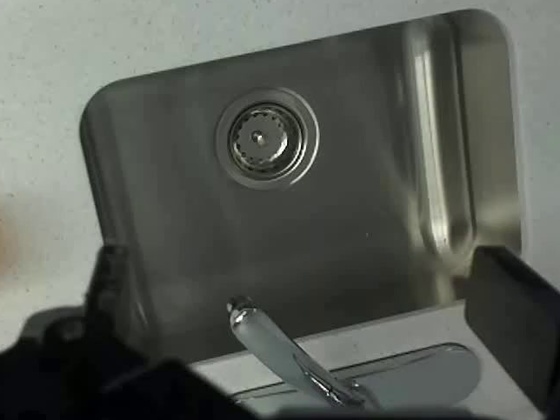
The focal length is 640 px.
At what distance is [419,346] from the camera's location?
2.080 ft

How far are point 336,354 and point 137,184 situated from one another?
268 mm

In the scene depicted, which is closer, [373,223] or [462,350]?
[462,350]

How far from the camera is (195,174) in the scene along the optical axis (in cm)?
70.1

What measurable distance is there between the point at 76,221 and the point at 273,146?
276 mm

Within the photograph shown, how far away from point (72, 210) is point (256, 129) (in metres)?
0.264

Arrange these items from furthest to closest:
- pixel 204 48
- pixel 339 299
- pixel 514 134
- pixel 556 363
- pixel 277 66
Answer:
pixel 339 299 > pixel 277 66 > pixel 514 134 > pixel 204 48 > pixel 556 363

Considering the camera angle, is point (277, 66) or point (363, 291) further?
point (363, 291)

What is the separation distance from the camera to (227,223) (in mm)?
726

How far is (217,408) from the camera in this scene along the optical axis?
3.53 inches

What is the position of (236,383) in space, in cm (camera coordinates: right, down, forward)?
(-4.2, 16.2, 60.3)

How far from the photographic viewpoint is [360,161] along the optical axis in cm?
74.9

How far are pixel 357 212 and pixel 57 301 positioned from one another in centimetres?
36.7

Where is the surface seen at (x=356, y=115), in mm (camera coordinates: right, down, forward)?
(84, -106, 734)

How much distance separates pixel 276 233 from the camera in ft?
2.444

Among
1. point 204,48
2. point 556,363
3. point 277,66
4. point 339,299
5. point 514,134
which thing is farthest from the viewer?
point 339,299

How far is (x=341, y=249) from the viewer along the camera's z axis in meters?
0.767

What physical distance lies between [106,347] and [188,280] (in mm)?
622

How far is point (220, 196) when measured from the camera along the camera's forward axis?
71.7 centimetres

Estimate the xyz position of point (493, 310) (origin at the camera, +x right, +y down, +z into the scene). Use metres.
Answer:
(0.048, 0.023, 0.158)

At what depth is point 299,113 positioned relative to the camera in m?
0.722

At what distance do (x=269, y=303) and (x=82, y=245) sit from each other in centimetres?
27.8

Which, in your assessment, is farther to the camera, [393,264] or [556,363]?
[393,264]
